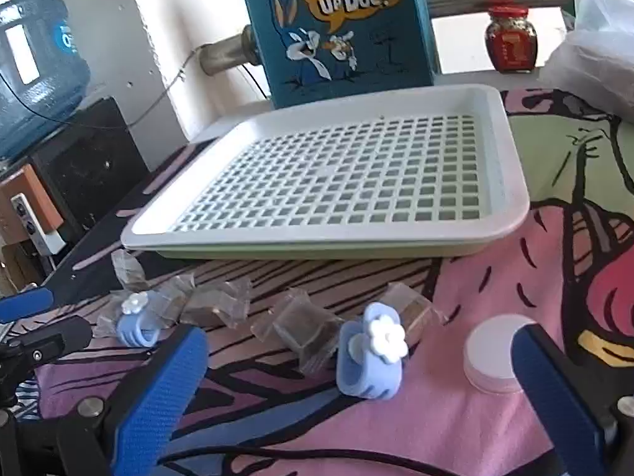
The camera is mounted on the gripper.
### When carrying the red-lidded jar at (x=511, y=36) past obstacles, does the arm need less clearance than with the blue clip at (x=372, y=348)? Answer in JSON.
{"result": "no"}

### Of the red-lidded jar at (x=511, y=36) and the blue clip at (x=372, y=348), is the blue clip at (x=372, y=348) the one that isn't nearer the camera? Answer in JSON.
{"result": "no"}

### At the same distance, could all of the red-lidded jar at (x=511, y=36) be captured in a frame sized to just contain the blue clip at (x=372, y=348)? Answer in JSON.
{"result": "no"}

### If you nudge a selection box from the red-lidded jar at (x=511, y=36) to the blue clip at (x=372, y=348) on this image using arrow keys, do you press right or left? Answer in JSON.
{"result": "left"}

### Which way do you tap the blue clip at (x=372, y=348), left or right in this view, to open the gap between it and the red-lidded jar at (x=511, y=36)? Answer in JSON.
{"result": "left"}

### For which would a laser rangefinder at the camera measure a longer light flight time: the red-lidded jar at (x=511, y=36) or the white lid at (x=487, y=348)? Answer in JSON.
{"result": "the red-lidded jar"}

